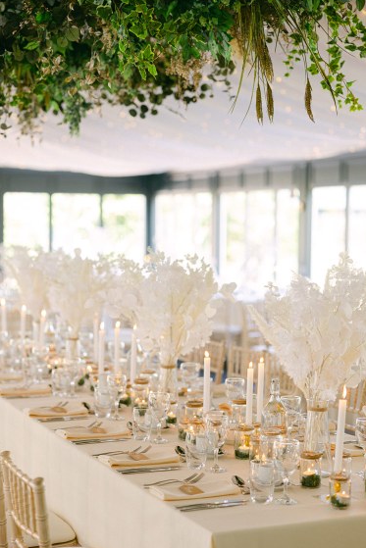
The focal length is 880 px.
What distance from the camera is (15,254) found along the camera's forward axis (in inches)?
247

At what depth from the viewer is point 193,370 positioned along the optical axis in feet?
15.7

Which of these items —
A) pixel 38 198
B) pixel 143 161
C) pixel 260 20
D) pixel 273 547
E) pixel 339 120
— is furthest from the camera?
pixel 38 198

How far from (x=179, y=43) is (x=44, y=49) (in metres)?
0.94

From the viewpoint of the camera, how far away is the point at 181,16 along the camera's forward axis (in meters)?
3.36

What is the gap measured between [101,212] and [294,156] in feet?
18.6

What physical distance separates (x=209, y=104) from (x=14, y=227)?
834 cm

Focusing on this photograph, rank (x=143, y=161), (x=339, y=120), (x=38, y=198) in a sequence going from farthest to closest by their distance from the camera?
(x=38, y=198)
(x=143, y=161)
(x=339, y=120)

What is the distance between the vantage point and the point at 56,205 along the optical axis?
50.6ft

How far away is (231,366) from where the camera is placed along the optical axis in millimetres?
5804

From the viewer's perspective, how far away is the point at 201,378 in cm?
485

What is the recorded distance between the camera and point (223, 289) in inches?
163

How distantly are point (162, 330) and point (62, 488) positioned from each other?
94 cm

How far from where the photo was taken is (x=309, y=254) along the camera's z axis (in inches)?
484

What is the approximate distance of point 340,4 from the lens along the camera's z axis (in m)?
3.42

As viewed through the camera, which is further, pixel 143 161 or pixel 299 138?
pixel 143 161

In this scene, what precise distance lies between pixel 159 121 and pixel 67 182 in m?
7.06

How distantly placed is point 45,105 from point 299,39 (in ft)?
9.40

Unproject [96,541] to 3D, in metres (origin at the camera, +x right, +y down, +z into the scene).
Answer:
(-0.33, 1.01, 3.32)

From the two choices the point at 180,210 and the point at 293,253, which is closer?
the point at 293,253

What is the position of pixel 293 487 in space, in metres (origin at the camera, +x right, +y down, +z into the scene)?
(0.38, 0.74, 3.05)

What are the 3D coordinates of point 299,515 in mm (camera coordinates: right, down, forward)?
(364, 752, 2743)

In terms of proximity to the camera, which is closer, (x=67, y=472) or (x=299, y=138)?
(x=67, y=472)
